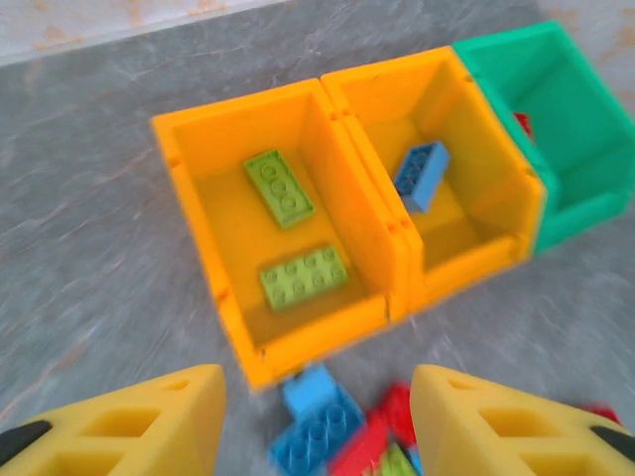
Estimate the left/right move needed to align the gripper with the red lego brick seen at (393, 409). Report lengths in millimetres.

53 mm right

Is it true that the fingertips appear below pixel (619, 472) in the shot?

no

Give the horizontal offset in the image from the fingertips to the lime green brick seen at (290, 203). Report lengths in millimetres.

23 mm left

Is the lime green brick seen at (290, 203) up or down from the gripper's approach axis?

down

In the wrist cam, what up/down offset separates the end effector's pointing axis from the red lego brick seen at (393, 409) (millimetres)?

152 mm down

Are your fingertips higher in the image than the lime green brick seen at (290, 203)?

no

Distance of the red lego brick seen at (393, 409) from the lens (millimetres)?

~270 mm

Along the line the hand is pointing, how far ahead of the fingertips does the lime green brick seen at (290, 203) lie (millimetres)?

~227 mm

